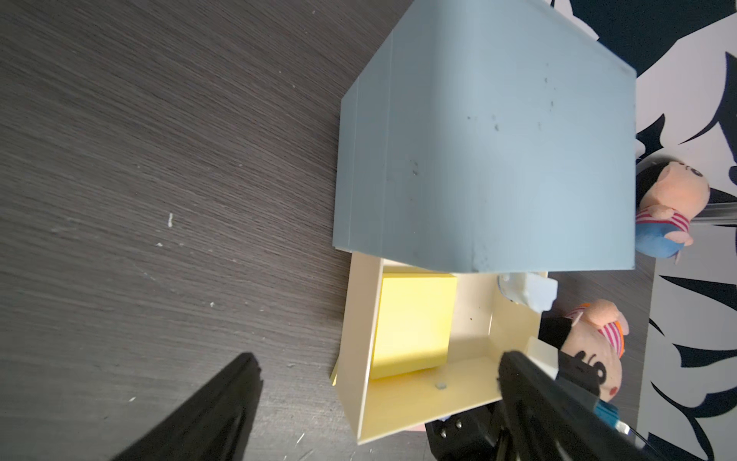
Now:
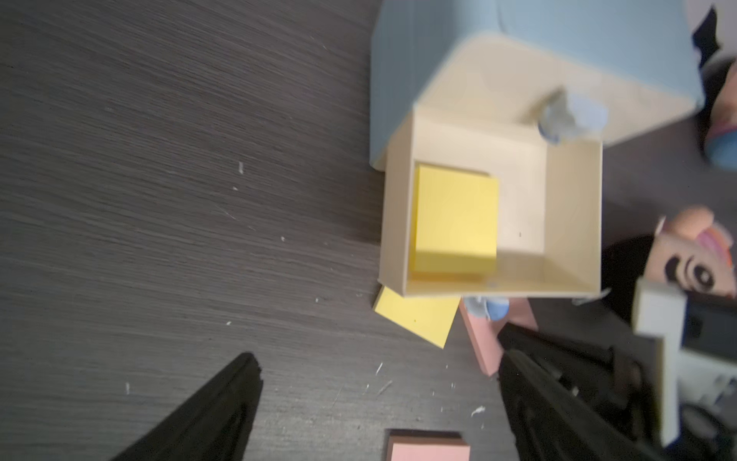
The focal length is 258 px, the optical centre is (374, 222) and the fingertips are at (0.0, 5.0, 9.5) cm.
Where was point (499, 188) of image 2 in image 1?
[456, 284]
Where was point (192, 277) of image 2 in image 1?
[91, 347]
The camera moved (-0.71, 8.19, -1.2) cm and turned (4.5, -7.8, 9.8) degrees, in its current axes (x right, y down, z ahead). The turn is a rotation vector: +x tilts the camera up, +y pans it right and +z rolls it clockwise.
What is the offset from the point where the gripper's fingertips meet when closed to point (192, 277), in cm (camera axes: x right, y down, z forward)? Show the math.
In image 1: (91, 347)
Lens distortion: small
Corrected for the turn = (91, 347) rotated by (-4.5, 7.8, -9.8) degrees = (172, 397)
Disparity in y = 397 − 277 = 120 px
Pixels from centre = 397 − 222 = 175 px
Depth = (focal length × move down − pixels from centre × move ahead) ÷ disparity = (258 × 8.19 − 175 × (-1.2)) ÷ 120 = (2113.02 − (-210)) ÷ 120 = 2323.02 ÷ 120 = 19.4 cm
Right of the camera ≈ -13.7 cm
Down from the camera ≈ 3.9 cm
Offset = (right, down, depth) − fingertips = (-13.7, 3.9, 19.4) − (0.0, 5.0, 9.5) = (-13.7, -1.1, 9.9) cm
Between the fingers? no
